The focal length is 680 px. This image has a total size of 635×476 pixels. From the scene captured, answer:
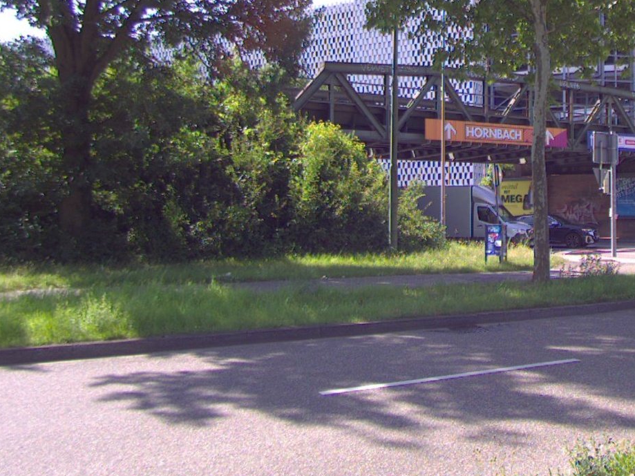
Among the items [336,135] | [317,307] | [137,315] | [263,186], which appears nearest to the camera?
[137,315]

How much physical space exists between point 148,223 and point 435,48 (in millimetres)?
10421

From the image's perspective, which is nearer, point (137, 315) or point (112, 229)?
point (137, 315)

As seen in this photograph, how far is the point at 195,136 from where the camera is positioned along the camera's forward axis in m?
23.8

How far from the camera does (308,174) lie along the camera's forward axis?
2207 cm

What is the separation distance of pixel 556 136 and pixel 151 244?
24362 millimetres

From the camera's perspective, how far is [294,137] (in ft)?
86.4

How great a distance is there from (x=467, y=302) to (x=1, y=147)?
13341mm

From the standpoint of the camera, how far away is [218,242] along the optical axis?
2112cm

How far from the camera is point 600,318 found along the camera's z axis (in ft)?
32.7

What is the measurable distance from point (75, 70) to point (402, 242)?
10961 mm

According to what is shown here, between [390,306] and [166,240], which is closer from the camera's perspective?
[390,306]

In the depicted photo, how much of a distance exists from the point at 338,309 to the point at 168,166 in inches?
472

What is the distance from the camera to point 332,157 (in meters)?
27.6

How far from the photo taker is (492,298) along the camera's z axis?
10.9 meters

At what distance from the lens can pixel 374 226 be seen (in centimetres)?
2264

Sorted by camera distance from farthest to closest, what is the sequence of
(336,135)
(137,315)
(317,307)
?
(336,135) → (317,307) → (137,315)

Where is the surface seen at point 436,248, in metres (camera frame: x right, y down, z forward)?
(3.91, 0.33, 21.96)

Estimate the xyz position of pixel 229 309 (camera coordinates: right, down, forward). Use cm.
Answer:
(-120, 97, 1005)

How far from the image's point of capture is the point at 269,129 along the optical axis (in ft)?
79.6

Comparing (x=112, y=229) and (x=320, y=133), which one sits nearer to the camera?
(x=112, y=229)

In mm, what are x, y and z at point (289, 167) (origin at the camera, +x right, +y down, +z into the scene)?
(-874, -2286, 23174)

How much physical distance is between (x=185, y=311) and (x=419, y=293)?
4.22 metres
